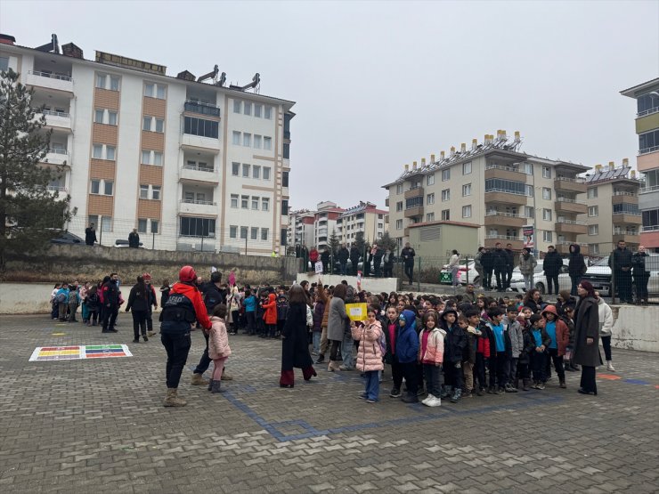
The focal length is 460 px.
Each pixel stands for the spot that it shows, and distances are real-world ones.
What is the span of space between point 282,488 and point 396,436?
6.35 feet

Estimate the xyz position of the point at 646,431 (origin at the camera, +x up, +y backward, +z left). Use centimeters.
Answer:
(-242, -607, -417)

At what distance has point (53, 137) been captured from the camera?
36.2m

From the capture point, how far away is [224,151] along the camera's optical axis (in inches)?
1655

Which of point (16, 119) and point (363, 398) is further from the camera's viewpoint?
point (16, 119)

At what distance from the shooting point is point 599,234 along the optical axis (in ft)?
210

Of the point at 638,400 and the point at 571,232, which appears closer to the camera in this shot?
the point at 638,400

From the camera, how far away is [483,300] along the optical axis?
9766 mm

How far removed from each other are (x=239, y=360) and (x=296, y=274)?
1702cm

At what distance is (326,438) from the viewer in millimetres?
5520

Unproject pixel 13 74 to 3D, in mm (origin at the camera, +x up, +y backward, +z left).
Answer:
(8196, -21938, 14976)

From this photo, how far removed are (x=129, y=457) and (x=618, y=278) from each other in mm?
14033

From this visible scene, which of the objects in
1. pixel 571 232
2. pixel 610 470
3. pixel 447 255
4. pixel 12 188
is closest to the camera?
pixel 610 470

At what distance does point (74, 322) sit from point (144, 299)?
25.1 ft

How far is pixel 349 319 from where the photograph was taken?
32.3 feet

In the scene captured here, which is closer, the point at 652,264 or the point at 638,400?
the point at 638,400

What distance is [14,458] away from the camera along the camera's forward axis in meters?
4.75

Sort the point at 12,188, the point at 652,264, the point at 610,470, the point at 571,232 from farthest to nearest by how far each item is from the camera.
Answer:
1. the point at 571,232
2. the point at 12,188
3. the point at 652,264
4. the point at 610,470

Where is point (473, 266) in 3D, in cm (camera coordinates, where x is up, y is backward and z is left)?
(-81, -1909, -594)

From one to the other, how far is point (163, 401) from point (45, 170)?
19282 millimetres

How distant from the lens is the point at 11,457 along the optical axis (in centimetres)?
477

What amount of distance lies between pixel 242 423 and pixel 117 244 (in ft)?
87.1

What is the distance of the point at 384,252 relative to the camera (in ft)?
73.5
